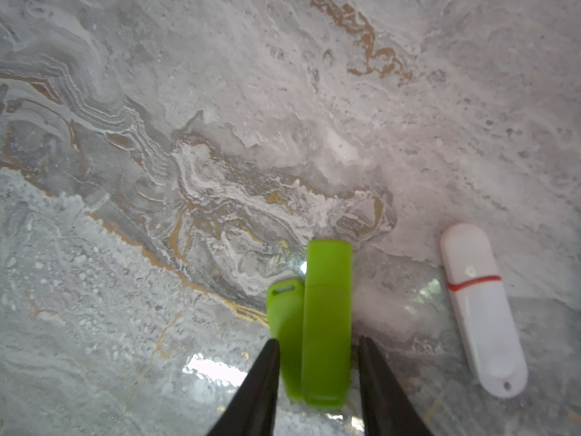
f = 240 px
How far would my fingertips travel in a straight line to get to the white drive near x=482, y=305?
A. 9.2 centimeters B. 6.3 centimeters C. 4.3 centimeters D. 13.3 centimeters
B.
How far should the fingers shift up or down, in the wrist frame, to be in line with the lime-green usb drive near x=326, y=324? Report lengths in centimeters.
1.3 centimeters up.
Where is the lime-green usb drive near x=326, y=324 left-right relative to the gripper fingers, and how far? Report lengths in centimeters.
0.3 centimeters to the right.
